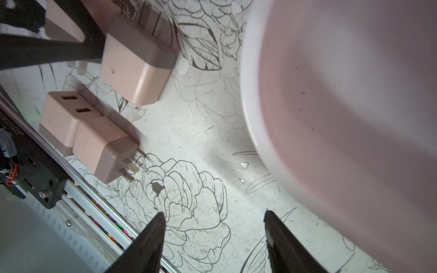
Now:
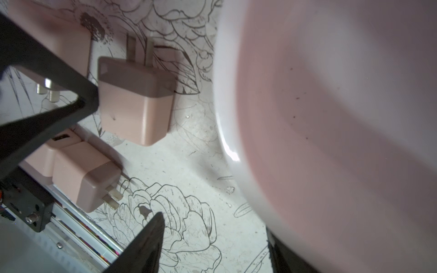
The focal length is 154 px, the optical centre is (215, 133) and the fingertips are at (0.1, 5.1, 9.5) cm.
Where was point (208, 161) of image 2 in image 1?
[225, 136]
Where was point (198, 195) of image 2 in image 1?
[212, 171]
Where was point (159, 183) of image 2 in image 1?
[174, 159]
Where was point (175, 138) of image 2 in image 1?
[193, 113]
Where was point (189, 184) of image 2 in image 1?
[203, 160]
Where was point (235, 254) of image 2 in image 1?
[245, 231]
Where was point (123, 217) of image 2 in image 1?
[134, 194]
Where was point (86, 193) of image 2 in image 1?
[106, 162]
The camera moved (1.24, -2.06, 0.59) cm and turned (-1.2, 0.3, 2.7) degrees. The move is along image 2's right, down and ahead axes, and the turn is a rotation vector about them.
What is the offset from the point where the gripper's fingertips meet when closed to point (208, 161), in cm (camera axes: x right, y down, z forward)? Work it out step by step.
Match in image 1: (225, 136)
Lens distortion: small
With the camera's turn undone = (225, 136) rotated by (1.2, -0.3, -2.7) degrees = (224, 132)
Disparity in y = 132 - 161 = -29 px
Pixels from centre = 132 - 133 = -1 px
Depth = (focal length × move down - pixels from centre × move ahead) / disparity = (154 × (-2.06) - (-1) × 0.59) / (-29) = (-317.24 - (-0.59)) / (-29) = -316.65 / (-29) = 10.9 cm
Right of the camera ≈ -0.5 cm
Down from the camera ≈ 1.8 cm
Offset = (right, down, depth) - fingertips = (-0.5, 1.8, 10.9) - (0.1, 5.1, 9.5) = (-0.6, -3.3, 1.4) cm
Is that point where the fingertips would close? no
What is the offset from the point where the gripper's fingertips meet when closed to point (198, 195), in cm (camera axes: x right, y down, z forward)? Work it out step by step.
Match in image 1: (212, 171)
Lens distortion: small
With the camera's turn undone = (212, 171) rotated by (1.2, -0.3, -2.7) degrees = (213, 168)
Disparity in y = 168 - 195 = -27 px
Pixels from centre = 168 - 133 = 35 px
Depth = (focal length × move down - pixels from centre × move ahead) / disparity = (154 × (-2.06) - 35 × 0.59) / (-27) = (-317.24 - 20.65) / (-27) = -337.89 / (-27) = 12.5 cm
Right of the camera ≈ -1.4 cm
Down from the camera ≈ 4.7 cm
Offset = (right, down, depth) - fingertips = (-1.4, 4.7, 12.5) - (0.1, 5.1, 9.5) = (-1.5, -0.4, 3.0) cm
Is that point where the fingertips would close? no
